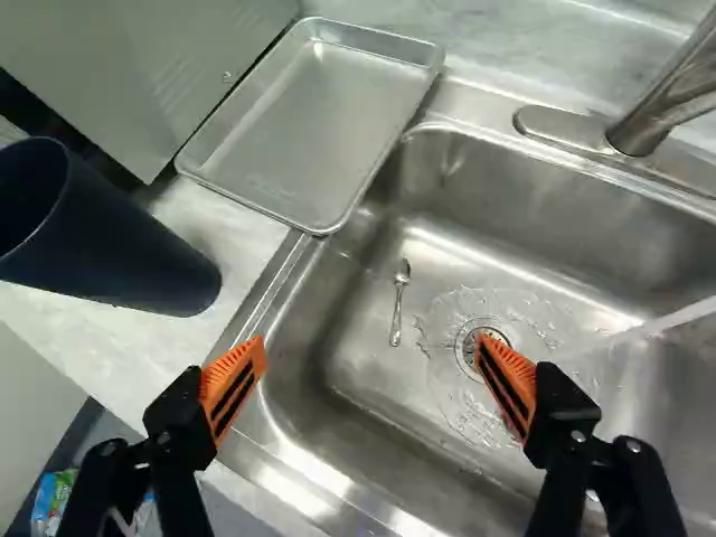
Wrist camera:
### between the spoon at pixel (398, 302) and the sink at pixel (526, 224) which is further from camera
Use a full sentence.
Of the pair the spoon at pixel (398, 302) and the sink at pixel (526, 224), the one farther out is the spoon.

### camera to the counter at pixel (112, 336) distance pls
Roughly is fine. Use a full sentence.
The counter at pixel (112, 336) is at a depth of 0.29 m.

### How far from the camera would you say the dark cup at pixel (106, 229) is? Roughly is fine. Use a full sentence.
Along the camera's viewing axis, the dark cup at pixel (106, 229) is 0.16 m out.

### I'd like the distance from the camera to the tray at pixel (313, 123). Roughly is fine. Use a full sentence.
The tray at pixel (313, 123) lies at roughly 0.36 m from the camera.

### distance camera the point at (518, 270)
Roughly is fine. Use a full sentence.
The picture puts the point at (518, 270) at a depth of 0.47 m.

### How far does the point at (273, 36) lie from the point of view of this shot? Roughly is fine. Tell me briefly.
The point at (273, 36) sits 0.37 m from the camera.

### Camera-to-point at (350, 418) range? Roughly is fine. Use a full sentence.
Relative to the camera, the point at (350, 418) sits at a depth of 0.39 m.

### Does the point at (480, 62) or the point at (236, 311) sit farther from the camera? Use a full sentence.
Between the point at (480, 62) and the point at (236, 311), the object deeper in the scene is the point at (480, 62).

